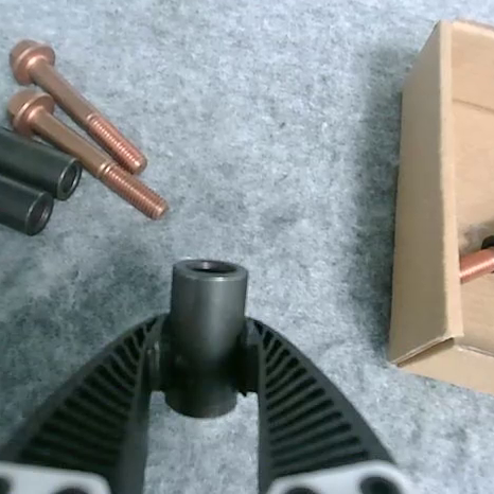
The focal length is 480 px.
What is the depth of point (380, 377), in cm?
17.3
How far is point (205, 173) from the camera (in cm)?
20.0
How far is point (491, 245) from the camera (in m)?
0.198
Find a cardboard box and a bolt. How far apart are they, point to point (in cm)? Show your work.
Cardboard box: at (479, 123), depth: about 24.3 cm
Bolt: at (32, 58), depth: about 19.6 cm
Gap in the image plane: about 20.7 cm
Depth gap = 24.3 - 19.6 = 4.7 cm
Total distance = sqrt(gap in the image plane^2 + depth gap^2) = sqrt(20.7^2 + 4.7^2) = 21.2 cm
